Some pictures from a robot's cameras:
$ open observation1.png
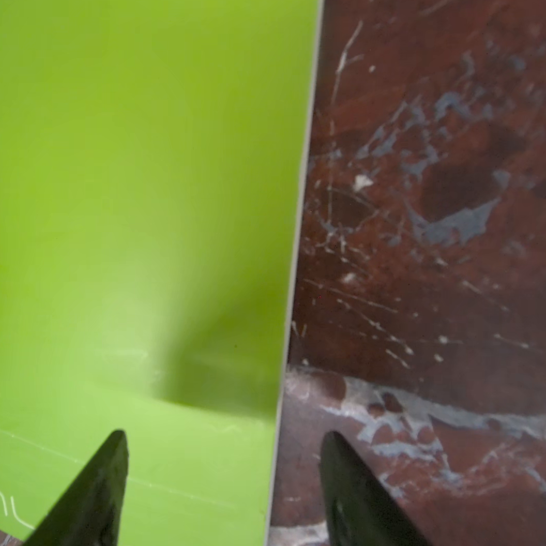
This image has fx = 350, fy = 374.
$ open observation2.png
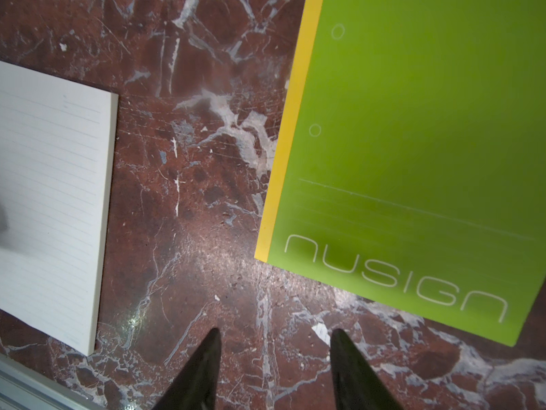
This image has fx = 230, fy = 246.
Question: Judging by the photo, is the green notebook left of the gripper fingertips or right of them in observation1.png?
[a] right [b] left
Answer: b

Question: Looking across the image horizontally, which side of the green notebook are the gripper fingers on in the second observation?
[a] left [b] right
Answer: a

